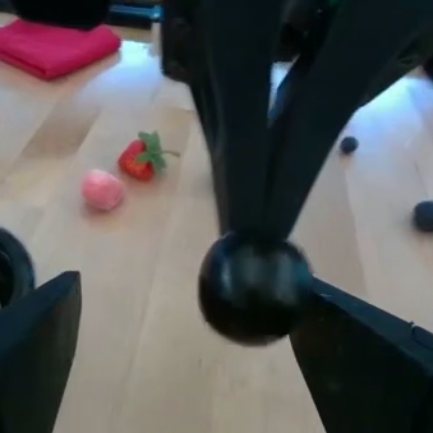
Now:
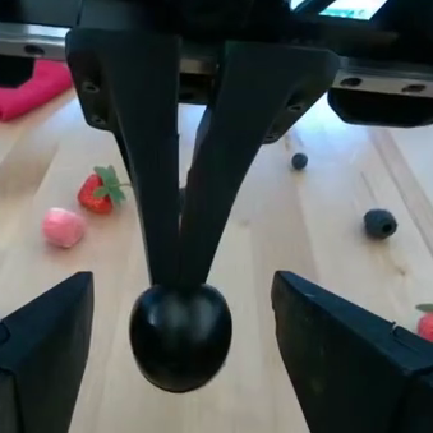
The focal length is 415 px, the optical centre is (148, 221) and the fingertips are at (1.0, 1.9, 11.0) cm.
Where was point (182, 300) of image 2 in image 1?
[259, 254]
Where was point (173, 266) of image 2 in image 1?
[256, 213]
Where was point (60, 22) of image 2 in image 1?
out of view
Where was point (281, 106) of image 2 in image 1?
[392, 58]
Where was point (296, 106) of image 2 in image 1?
[407, 59]
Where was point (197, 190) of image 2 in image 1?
[286, 142]
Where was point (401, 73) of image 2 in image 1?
out of view
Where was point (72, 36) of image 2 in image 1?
out of view
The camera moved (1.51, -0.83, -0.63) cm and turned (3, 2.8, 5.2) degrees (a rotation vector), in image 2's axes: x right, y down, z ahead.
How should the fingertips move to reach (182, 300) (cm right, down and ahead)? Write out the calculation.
Same point in image 1: (259, 254)
Lens distortion: small
With the camera's turn undone = (259, 254) rotated by (-3, -2.8, -5.2) degrees = (242, 266)
Parallax in x = 242 − 182 = 60 px
Pixels from centre = 242 − 148 = 94 px
Depth = (focal length × move right − pixels from centre × move ahead) ÷ parallax = (415 × 1.51 − 94 × (-0.63)) ÷ 60 = (626.65 − (-59.22)) ÷ 60 = 685.87 ÷ 60 = 11.4 cm
Right of the camera = (x − centre x) × depth ÷ focal length = (182 − 148) × 11.4 ÷ 415 = 0.9 cm
Down from the camera = (y − centre y) × depth ÷ focal length = (300 − 221) × 11.4 ÷ 415 = 2.2 cm
From the fingertips = (right, down, depth) − fingertips = (0.9, 2.2, 11.4) − (1.0, 1.9, 11.0) = (-0.1, 0.3, 0.4) cm
Between the fingers? yes
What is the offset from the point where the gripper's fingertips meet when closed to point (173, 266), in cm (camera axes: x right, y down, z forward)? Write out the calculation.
Same point in image 1: (256, 213)
Lens distortion: small
With the camera's turn undone = (256, 213) rotated by (-3, -2.8, -5.2) degrees = (234, 226)
Parallax in x = 234 − 173 = 61 px
Pixels from centre = 234 − 148 = 86 px
Depth = (focal length × move right − pixels from centre × move ahead) ÷ parallax = (415 × 1.51 − 86 × (-0.63)) ÷ 61 = (626.65 − (-54.18)) ÷ 61 = 680.83 ÷ 61 = 11.2 cm
Right of the camera = (x − centre x) × depth ÷ focal length = (173 − 148) × 11.2 ÷ 415 = 0.7 cm
Down from the camera = (y − centre y) × depth ÷ focal length = (266 − 221) × 11.2 ÷ 415 = 1.2 cm
From the fingertips = (right, down, depth) − fingertips = (0.7, 1.2, 11.2) − (1.0, 1.9, 11.0) = (-0.3, -0.7, 0.2) cm
Between the fingers? yes
